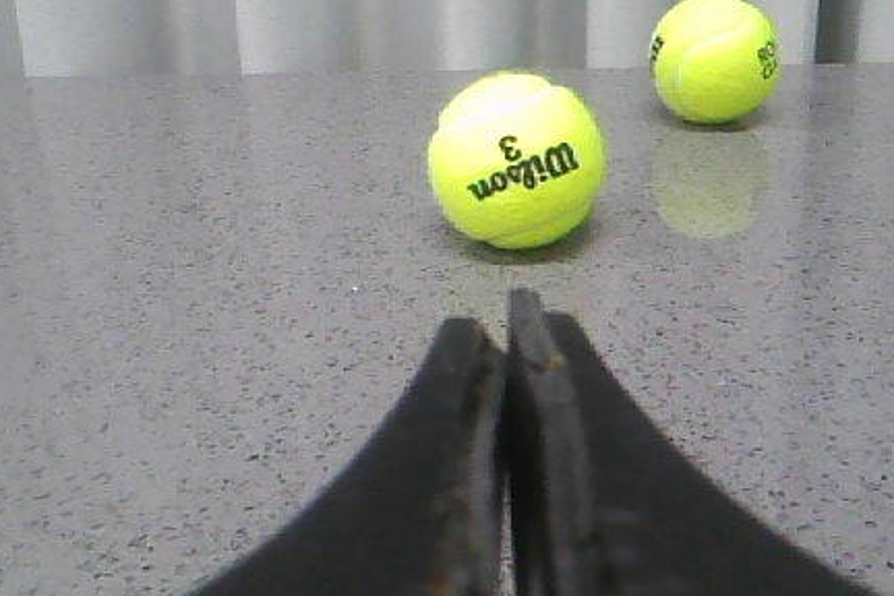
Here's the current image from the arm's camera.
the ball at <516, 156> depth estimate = 35.8 cm
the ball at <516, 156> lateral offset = Right 0.9 cm
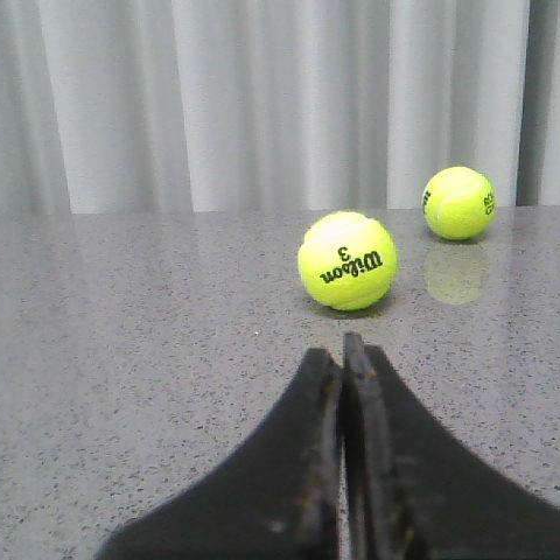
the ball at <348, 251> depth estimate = 36.0 cm
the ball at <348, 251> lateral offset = Right 0.9 cm
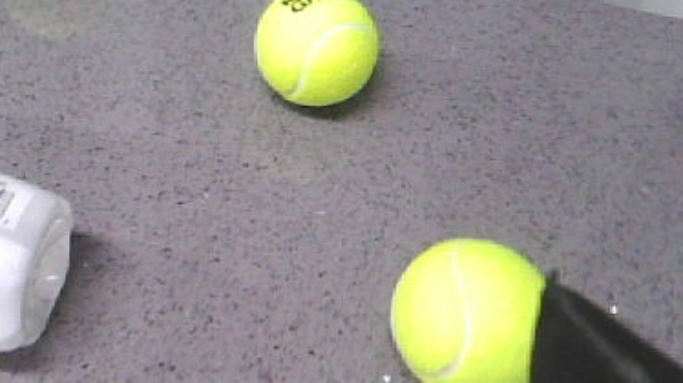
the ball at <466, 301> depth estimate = 35.0 cm
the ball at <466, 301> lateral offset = Right 8.3 cm
